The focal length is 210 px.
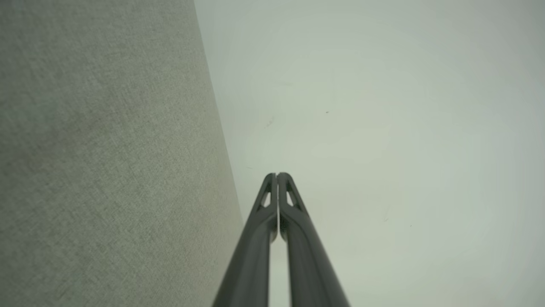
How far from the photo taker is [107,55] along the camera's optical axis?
0.471ft

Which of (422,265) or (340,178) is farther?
(422,265)

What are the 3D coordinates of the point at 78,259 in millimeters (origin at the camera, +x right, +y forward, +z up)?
(-117, 117, -58)

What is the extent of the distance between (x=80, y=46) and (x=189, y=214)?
0.177m

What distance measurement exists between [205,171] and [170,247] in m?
0.114

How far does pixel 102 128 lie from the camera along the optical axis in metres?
0.137

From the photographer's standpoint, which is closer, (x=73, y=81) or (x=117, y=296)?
(x=73, y=81)

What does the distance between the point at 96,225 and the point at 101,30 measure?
135mm

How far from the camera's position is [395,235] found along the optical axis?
67.4cm

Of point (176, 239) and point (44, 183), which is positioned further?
point (176, 239)

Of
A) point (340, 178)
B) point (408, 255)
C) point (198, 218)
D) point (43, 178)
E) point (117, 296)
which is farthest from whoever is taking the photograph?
point (408, 255)

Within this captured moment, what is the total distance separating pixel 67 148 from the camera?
0.376 feet

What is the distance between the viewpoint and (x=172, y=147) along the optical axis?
21.5 cm

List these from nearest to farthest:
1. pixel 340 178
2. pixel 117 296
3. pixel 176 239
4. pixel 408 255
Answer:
pixel 117 296, pixel 176 239, pixel 340 178, pixel 408 255

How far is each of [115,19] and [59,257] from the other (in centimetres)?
16.8

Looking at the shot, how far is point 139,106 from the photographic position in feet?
0.565

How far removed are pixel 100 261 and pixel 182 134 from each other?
14.5 centimetres

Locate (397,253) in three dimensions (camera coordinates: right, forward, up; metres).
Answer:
(0.430, 0.707, -0.313)

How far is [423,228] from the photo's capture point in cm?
65.6

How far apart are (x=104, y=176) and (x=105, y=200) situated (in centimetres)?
1.6

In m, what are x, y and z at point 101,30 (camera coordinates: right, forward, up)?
(-0.122, 0.139, 0.093)

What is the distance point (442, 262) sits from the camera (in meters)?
0.716

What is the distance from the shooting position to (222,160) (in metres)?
0.381
